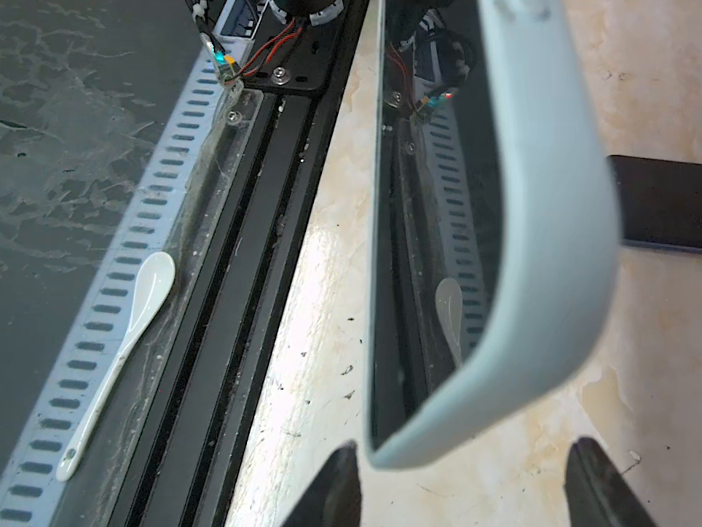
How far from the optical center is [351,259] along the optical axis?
1.191 ft

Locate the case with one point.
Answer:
(546,241)

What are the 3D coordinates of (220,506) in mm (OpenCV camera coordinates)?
(-68, 126, 326)

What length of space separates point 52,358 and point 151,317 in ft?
0.208

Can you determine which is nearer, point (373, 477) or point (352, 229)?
point (373, 477)

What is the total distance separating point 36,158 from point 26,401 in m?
0.174

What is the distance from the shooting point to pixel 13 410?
364 mm

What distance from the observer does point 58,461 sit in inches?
13.68

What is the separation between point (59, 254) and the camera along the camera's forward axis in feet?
1.312

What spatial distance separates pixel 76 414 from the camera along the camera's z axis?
0.355m

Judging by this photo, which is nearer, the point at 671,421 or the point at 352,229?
the point at 671,421

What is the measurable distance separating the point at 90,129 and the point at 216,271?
16.6cm

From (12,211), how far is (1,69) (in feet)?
0.468

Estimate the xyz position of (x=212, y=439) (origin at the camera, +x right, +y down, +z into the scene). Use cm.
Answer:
(-7.7, 9.6, 34.2)

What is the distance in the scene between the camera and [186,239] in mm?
386

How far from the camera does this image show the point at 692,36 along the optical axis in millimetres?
377

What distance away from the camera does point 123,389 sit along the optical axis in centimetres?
35.4

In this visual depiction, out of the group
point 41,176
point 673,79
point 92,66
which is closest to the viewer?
point 673,79
